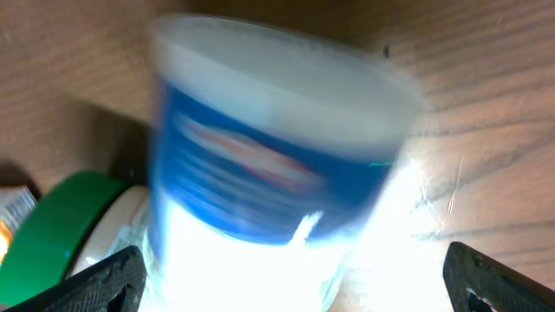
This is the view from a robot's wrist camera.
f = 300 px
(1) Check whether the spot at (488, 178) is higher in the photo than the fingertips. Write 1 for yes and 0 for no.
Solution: 1.
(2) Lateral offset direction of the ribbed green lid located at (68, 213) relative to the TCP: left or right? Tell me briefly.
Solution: Left, I think.
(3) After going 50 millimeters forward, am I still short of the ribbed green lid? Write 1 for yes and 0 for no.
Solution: 0
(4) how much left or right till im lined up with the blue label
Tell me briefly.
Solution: Should be 14 millimeters to the left.
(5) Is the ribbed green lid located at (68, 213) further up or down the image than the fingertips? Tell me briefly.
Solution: In the image, the ribbed green lid located at (68, 213) appears further up.
